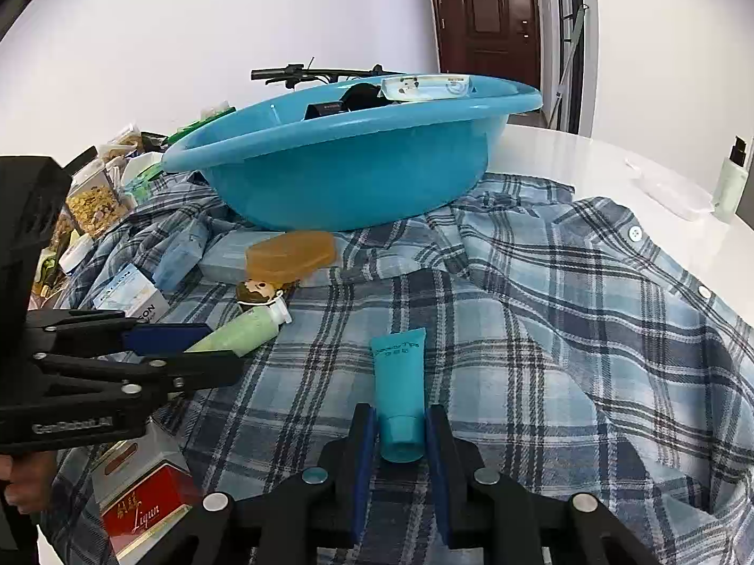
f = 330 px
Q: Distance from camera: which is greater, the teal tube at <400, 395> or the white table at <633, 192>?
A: It's the white table.
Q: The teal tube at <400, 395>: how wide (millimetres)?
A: I'd estimate 20 mm.
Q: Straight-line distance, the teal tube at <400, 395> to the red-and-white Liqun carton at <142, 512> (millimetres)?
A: I get 122 mm.
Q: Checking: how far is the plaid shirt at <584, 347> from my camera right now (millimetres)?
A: About 146 mm.
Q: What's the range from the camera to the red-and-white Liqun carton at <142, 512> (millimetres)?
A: Depth: 87 mm.
